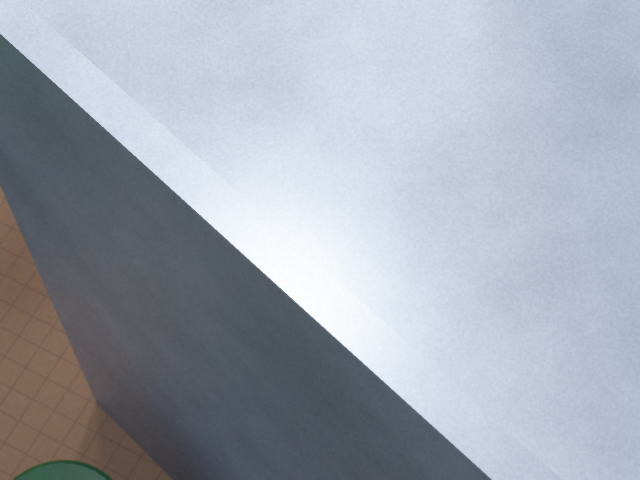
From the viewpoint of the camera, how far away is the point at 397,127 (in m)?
0.328

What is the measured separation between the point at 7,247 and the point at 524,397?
0.478 metres

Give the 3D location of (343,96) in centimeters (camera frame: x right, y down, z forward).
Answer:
(0.6, -3.6, 33.2)

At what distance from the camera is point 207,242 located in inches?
12.89

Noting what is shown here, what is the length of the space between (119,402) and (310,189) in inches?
12.84

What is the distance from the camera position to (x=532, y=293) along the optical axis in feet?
1.008

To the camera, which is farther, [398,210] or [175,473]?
[175,473]

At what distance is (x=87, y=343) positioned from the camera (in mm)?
573

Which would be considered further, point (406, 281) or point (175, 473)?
point (175, 473)

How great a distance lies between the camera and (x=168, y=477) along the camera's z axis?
664 mm

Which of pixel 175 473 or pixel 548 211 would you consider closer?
pixel 548 211

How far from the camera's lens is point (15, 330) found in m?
0.700

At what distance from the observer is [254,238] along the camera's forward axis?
12.34 inches

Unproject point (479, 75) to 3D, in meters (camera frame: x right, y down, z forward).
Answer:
(0.040, -0.041, 0.334)

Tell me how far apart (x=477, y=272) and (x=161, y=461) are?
1.219 feet

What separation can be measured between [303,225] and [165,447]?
1.037ft

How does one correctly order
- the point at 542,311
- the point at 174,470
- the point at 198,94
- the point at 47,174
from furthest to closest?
the point at 174,470 > the point at 47,174 > the point at 198,94 > the point at 542,311

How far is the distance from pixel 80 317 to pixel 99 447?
15.0 centimetres

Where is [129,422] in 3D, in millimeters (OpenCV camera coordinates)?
(-91, 88, 640)

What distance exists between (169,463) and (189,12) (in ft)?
1.101

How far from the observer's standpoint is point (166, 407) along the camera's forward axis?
533mm

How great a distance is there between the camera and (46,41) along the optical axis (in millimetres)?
339

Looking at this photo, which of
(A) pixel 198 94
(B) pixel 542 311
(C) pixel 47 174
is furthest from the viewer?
(C) pixel 47 174
